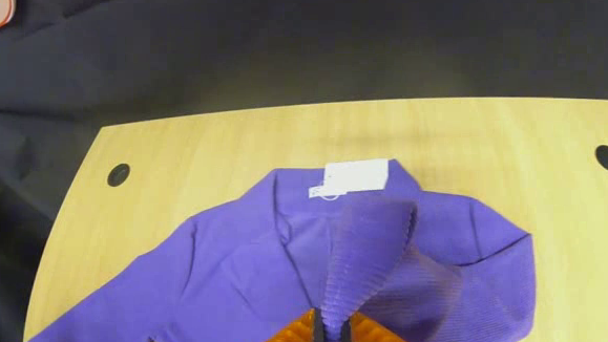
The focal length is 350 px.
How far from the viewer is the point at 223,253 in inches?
15.81

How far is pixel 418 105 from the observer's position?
51.0cm

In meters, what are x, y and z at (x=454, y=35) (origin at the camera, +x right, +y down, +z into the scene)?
(0.180, -0.188, 0.351)

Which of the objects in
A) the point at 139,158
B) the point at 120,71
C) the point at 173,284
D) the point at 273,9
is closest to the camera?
the point at 273,9

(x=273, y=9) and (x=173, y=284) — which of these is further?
(x=173, y=284)

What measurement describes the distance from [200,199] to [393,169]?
0.280m

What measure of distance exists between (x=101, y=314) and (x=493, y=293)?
50.2cm

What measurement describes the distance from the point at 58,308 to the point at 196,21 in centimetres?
53.5

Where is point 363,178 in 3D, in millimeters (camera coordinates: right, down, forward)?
(78, 12, 434)

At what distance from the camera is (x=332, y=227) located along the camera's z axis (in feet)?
1.333

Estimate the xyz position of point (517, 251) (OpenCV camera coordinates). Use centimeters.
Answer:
(24.1, 10.4, 31.9)

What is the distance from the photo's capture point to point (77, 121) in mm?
596

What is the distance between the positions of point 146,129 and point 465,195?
578 millimetres

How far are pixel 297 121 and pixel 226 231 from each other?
232 mm

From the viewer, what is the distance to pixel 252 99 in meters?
0.541

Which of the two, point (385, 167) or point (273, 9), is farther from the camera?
point (385, 167)

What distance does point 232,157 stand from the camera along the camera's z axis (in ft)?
1.704

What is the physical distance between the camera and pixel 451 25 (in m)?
0.335

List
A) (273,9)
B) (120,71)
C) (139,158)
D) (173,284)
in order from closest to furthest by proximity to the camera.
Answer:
(273,9) < (173,284) < (120,71) < (139,158)

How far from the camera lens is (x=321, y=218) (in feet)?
1.368

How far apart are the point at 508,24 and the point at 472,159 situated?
0.710ft

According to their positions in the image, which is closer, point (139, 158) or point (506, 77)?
point (506, 77)

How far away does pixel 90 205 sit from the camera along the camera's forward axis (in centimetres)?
52.1
